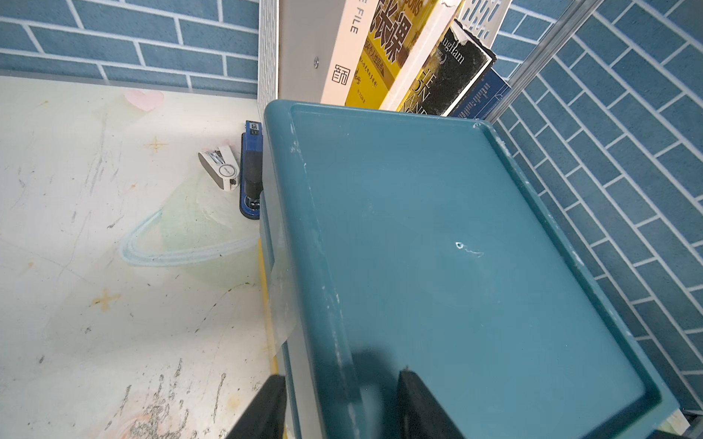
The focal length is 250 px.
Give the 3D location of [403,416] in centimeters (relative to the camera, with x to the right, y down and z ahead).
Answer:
(1.8, 6.5, 8.5)

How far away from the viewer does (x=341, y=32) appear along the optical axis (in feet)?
0.611

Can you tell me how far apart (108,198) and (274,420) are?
38.0 cm

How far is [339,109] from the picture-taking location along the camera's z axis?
0.162 meters

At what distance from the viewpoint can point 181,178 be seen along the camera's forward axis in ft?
1.161

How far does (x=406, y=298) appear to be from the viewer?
112 millimetres

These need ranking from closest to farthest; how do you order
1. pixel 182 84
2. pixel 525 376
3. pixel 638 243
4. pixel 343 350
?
1. pixel 343 350
2. pixel 525 376
3. pixel 182 84
4. pixel 638 243

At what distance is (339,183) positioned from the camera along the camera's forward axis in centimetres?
13.5

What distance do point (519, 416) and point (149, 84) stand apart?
0.613 meters

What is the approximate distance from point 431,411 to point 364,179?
4.08 inches

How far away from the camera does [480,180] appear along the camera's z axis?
180mm

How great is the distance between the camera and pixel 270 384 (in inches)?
3.25

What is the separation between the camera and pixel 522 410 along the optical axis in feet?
0.341

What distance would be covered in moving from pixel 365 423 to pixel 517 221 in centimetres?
15.3

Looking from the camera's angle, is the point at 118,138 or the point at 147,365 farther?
the point at 118,138

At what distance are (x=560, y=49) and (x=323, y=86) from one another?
70.0 cm

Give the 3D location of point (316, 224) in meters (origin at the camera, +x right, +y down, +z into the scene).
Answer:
(-0.016, 0.003, 0.114)

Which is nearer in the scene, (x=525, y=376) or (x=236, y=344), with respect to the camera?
(x=525, y=376)

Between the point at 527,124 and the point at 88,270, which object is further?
the point at 527,124

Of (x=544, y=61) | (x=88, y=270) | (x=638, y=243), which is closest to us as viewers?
(x=88, y=270)

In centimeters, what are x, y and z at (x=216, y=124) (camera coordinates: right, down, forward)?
(-23.1, -15.1, 42.6)

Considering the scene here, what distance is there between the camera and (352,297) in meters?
0.103

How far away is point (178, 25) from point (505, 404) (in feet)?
1.855
